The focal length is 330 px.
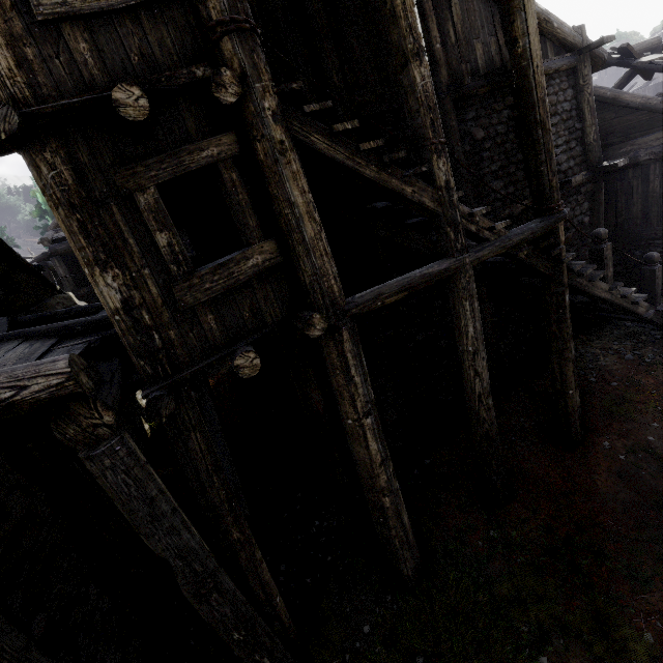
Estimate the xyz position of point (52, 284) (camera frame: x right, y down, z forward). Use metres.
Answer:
(-7.72, -1.30, 9.17)

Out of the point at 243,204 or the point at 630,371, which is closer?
the point at 243,204

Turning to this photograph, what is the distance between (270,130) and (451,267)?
3.15 meters

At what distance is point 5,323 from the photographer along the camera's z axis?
553cm

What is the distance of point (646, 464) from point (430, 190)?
23.2ft

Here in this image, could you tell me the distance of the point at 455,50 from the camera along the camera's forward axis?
708 cm

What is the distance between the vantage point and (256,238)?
13.3 feet

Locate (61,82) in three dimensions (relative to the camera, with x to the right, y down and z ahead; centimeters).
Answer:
(-255, -235, 313)

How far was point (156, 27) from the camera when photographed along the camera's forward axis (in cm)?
340

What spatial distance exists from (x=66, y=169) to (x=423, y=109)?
168 inches

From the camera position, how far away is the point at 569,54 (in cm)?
832

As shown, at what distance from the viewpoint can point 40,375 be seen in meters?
3.02

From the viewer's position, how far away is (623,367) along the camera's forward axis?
30.2 feet

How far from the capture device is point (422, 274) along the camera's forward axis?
194 inches

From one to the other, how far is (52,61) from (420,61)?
161 inches

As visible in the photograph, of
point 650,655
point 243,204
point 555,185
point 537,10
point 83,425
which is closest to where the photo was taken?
point 83,425

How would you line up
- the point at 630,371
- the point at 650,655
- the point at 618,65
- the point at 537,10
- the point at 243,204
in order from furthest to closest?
the point at 618,65, the point at 630,371, the point at 537,10, the point at 650,655, the point at 243,204

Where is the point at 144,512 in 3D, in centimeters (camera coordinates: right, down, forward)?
(-199, 192, 352)

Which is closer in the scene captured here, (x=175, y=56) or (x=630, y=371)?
(x=175, y=56)

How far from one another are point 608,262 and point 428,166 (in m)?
5.05

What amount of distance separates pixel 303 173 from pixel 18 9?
283 cm

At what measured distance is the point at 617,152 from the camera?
1130 cm

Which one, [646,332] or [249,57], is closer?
[249,57]
